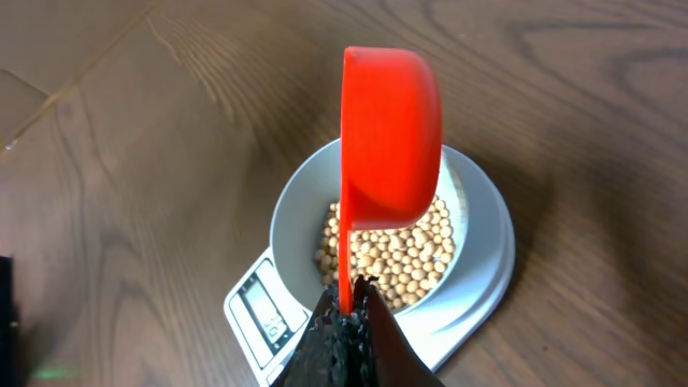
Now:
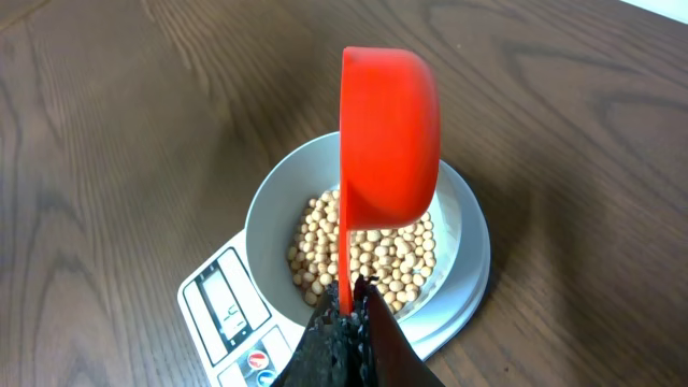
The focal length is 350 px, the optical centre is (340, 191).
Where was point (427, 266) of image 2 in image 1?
[446, 252]
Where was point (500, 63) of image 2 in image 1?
[506, 45]
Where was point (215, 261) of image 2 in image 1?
[254, 273]
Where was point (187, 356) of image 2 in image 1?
[239, 363]
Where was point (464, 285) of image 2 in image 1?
[486, 268]
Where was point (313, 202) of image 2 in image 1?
[333, 206]
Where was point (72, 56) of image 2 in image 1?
[117, 107]
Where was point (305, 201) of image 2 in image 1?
[326, 206]
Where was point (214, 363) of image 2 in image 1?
[262, 367]
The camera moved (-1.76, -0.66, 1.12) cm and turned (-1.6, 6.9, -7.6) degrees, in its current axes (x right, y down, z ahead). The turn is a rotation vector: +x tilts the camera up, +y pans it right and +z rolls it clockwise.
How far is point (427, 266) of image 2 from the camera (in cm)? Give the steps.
Match in image 1: (446, 252)
Lens distortion: small
Without the rotation = (446, 252) rotated by (1.6, -6.9, 7.6) degrees = (393, 251)
Shift in x = 393 - 427 = -34 px
Pixels from centre = 393 - 340 = 53 px
Depth = (focal length * move right - pixels from centre * move ahead) / shift = (350 * (-1.76) - 53 * 1.12) / (-34) = (-616 - 59.36) / (-34) = -675.36 / (-34) = 19.9 cm
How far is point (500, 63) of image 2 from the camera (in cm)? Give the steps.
Match in image 1: (506, 45)
Lens distortion: small
Without the rotation = (506, 45) rotated by (1.6, -6.9, 7.6) degrees = (476, 61)
Shift in x = 476 - 500 = -24 px
Pixels from centre = 476 - 340 = 136 px
Depth = (focal length * move right - pixels from centre * move ahead) / shift = (350 * (-1.76) - 136 * 1.12) / (-24) = (-616 - 152.32) / (-24) = -768.32 / (-24) = 32.0 cm
